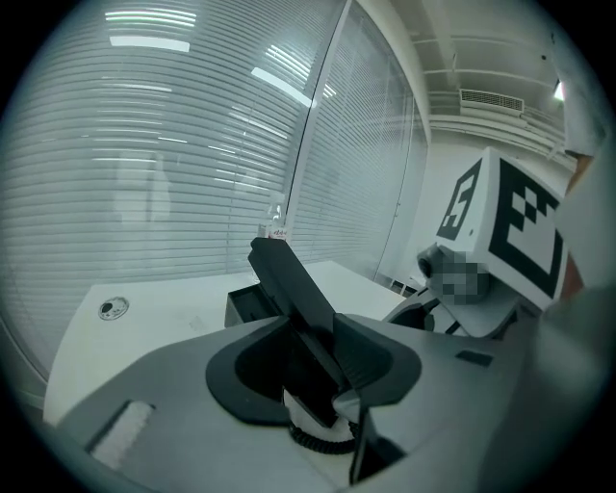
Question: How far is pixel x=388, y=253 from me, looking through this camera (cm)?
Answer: 137.1

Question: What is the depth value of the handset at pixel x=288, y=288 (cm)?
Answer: 10.7

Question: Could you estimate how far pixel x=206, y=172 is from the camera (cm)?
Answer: 28.6

